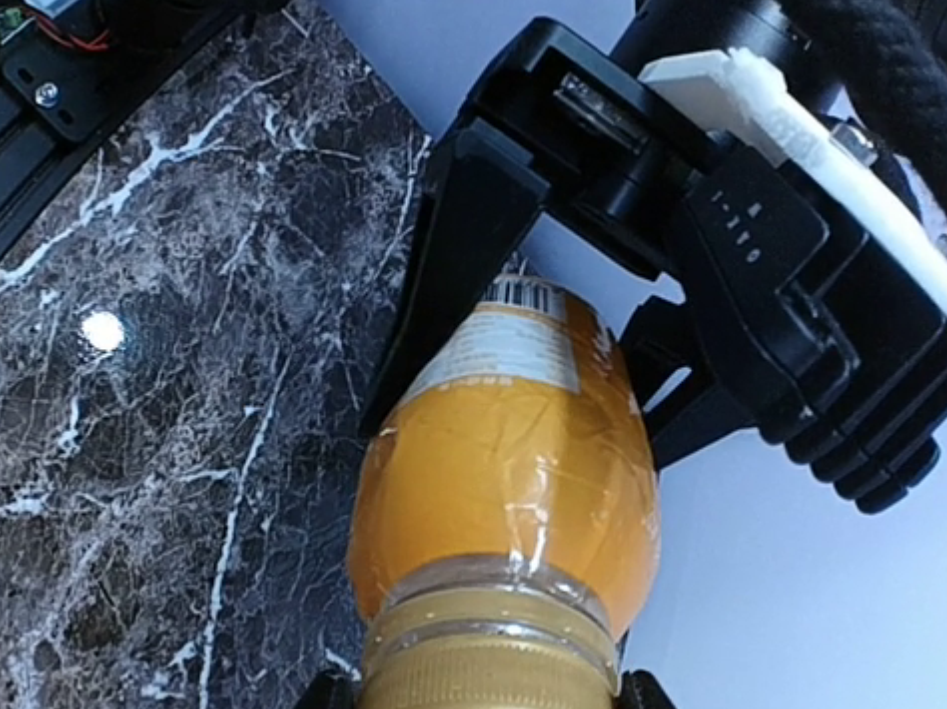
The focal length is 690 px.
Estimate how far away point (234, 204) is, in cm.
41.6
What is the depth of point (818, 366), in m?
0.07
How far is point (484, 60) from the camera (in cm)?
56.6
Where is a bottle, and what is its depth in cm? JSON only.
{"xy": [504, 556], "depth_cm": 9.7}
